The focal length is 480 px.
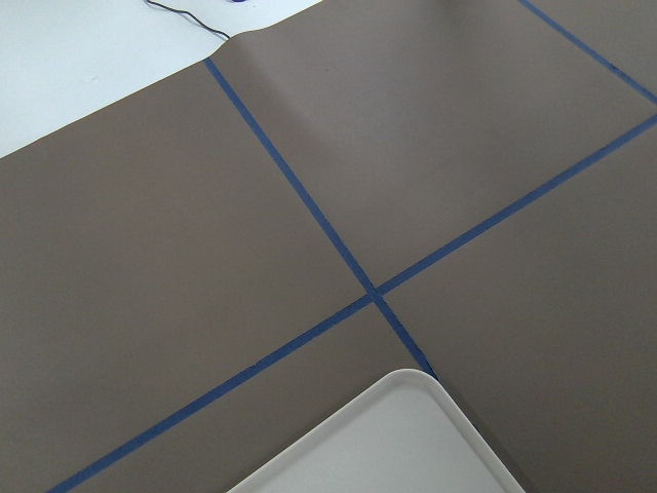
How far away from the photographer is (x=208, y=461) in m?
0.412

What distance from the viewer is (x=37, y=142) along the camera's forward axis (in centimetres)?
59.0

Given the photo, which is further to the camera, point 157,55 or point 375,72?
point 157,55

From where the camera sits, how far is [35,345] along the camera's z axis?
0.472m

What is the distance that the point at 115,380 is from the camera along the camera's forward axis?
1.477 feet

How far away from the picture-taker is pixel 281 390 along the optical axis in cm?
43.3

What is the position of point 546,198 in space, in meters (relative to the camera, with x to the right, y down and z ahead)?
(0.227, -0.053, 0.498)

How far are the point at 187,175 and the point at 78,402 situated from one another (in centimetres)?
26.1

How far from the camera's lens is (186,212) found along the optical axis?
52.7 cm

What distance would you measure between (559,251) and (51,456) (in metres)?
0.512

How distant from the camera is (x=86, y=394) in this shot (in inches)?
17.58

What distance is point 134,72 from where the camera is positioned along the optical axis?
2.552 feet

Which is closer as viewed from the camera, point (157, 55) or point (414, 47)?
point (414, 47)

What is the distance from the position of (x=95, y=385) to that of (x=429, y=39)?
55.5 cm

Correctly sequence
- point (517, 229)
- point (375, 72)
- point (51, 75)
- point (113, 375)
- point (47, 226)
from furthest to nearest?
point (51, 75) → point (375, 72) → point (47, 226) → point (517, 229) → point (113, 375)

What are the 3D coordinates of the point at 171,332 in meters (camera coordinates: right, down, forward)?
(-0.153, 0.081, 0.467)

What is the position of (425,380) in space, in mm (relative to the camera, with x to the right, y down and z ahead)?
(85, 116, 422)

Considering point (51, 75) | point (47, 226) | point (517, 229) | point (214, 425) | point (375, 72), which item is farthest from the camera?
point (51, 75)

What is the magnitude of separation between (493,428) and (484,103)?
362mm

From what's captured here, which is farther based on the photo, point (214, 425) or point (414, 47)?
point (414, 47)

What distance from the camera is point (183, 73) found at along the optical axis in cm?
62.2

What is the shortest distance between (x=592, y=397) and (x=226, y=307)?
0.342 metres

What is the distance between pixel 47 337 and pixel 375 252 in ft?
1.112
